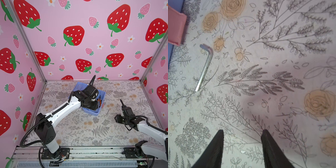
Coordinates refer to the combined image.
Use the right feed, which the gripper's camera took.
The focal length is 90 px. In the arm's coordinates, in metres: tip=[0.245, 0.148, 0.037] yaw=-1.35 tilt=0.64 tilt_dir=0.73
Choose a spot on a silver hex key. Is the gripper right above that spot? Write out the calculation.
Silver hex key: pixel (205, 66)
Spot straight below the gripper: (249, 125)
Gap right in the picture ≈ -0.065 m
Gap up in the picture ≈ 0.075 m
Picture right, in the arm's axes = (cos(yaw), sin(yaw)) = (cos(-1.35), sin(-1.35)) = (0.219, -0.976)
Picture up, in the arm's axes = (-sin(yaw), cos(yaw)) = (0.976, 0.219)
Move = gap right * picture right + gap up * picture up = -0.065 * (0.219, -0.976) + 0.075 * (0.976, 0.219) = (0.059, 0.080) m
Target = tip + move = (0.245, 0.148) + (0.059, 0.080) = (0.304, 0.228) m
Distance to move = sqrt(0.059^2 + 0.080^2) = 0.099 m
Lined up (within 0.02 m)? 0.099 >= 0.02, so no
